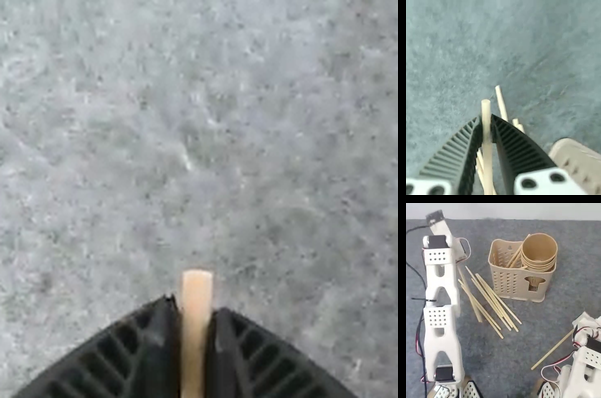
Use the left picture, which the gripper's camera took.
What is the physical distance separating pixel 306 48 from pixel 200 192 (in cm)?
4.4

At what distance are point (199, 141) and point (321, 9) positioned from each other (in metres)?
0.044

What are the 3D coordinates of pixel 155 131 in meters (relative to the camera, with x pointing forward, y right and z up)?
(0.192, -0.011, 0.017)

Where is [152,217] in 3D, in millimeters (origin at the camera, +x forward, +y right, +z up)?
(191, -12, -5)

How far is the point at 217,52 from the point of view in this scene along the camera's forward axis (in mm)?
188

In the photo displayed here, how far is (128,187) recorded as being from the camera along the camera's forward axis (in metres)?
0.194

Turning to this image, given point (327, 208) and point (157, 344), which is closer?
point (157, 344)

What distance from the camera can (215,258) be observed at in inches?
7.19

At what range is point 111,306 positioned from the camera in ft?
0.625

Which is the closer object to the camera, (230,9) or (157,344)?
(157,344)

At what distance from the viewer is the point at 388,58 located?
0.177m

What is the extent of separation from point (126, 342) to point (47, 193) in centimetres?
8.5

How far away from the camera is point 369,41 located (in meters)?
0.178

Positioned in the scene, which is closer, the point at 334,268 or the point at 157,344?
the point at 157,344

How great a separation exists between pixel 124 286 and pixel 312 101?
0.066 metres

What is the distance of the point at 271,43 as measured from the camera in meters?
0.184

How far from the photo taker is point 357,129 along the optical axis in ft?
0.575

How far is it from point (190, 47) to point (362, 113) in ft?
0.155

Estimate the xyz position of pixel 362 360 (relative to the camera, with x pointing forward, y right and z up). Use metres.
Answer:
(0.166, 0.036, -0.036)

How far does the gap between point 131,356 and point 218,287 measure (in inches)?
2.49

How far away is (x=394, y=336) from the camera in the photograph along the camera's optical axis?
16.5 centimetres
